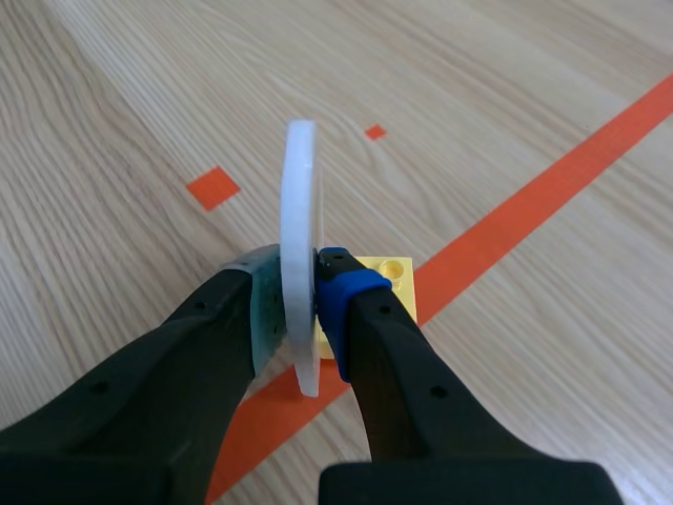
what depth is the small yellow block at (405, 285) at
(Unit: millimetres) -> Roughly 153 millimetres from the viewpoint.
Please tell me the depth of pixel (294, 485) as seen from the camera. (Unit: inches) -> It's 5.4 inches away.
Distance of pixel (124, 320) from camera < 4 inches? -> No
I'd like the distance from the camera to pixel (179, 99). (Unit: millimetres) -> It's 234 millimetres away.
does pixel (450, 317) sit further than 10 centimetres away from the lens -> Yes
